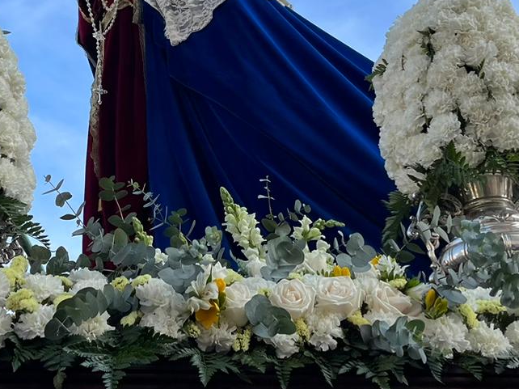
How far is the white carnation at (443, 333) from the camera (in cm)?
194.1
